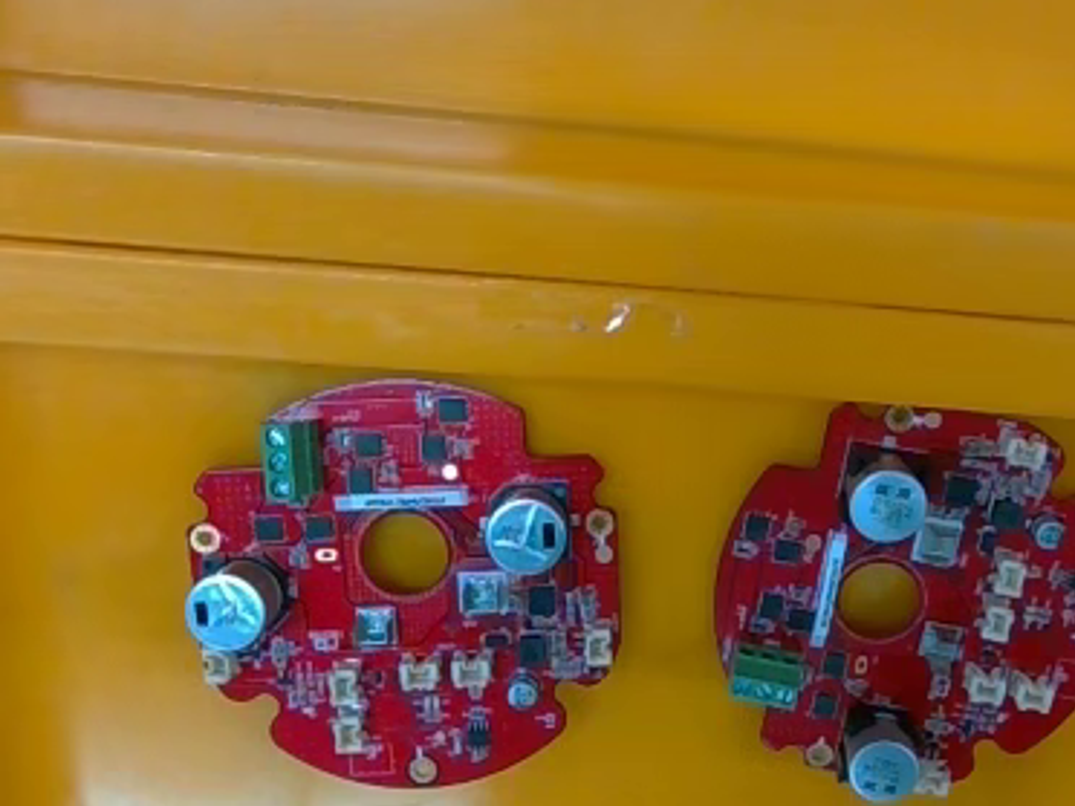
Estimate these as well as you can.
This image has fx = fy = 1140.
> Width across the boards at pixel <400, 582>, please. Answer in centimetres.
Around 8.7 cm
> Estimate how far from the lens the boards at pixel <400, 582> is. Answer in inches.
Around 9.9 in
